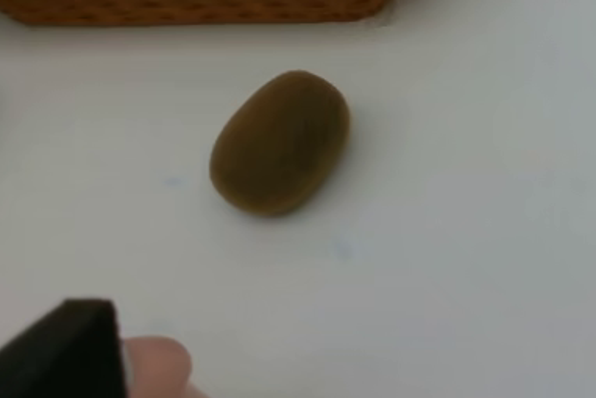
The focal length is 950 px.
Prompt: How far does the hand need to go straight ahead to be even with the kiwi, in inches?
Response: 12.4

Prompt: The kiwi sideways from the fingers: how far, in inches? Positive means right.
Response: -2.5

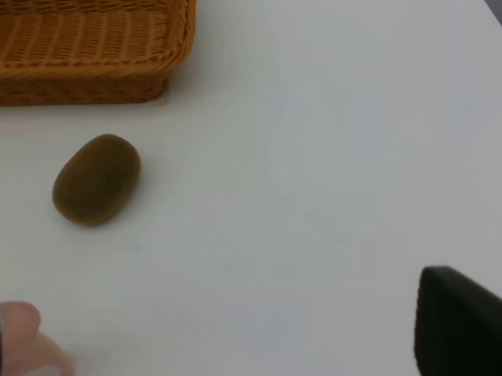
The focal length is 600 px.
Prompt: How far does the hand need to go straight ahead to be even with the brown kiwi, in inches?
Response: 12.3

Prompt: The brown kiwi sideways from the fingers: how far, in inches? Positive means right.
Response: -2.5

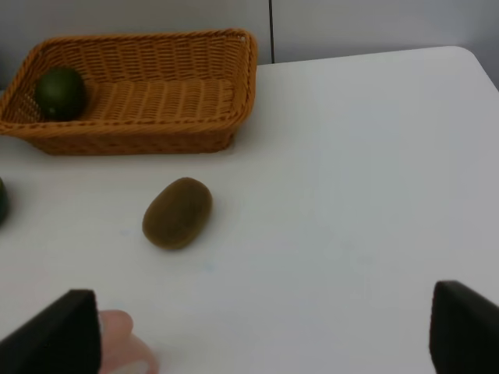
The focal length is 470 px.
Prompt: How far does the hand need to go straight ahead to be even with the kiwi at column 177, row 213, in inches?
Response: 12.3

Prompt: The kiwi at column 177, row 213 sideways from the fingers: how far, in inches? Count right as positive.
Response: -2.5

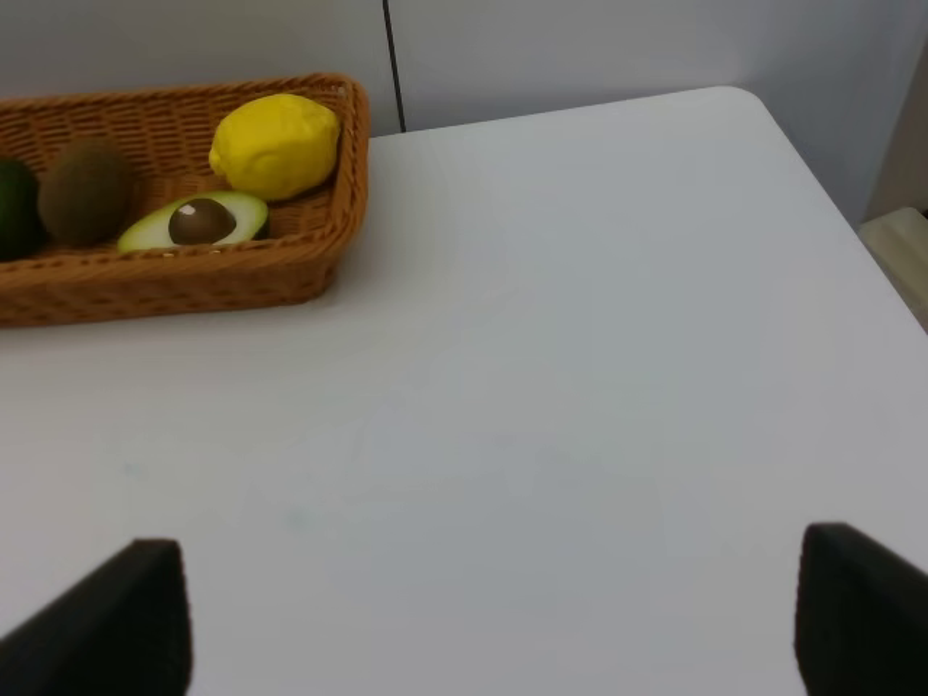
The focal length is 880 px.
Prompt: How far does the hand need to go straight ahead to be even with the orange-tan basket at column 176, row 267, in inches?
Response: 15.0

Prompt: The orange-tan basket at column 176, row 267 sideways from the fingers: how far, in inches? Count right as positive.
Response: -6.1

